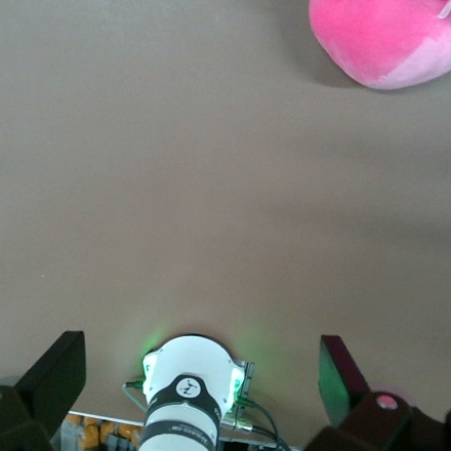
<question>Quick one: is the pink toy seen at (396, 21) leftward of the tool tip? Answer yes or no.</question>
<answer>no</answer>
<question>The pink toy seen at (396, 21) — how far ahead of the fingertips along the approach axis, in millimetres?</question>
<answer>227</answer>
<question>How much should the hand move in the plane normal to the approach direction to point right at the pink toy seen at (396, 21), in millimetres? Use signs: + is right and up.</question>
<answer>[169, 221]</answer>
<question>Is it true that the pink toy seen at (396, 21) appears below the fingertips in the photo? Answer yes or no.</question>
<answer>no</answer>
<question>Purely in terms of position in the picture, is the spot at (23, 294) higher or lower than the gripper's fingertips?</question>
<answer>higher</answer>
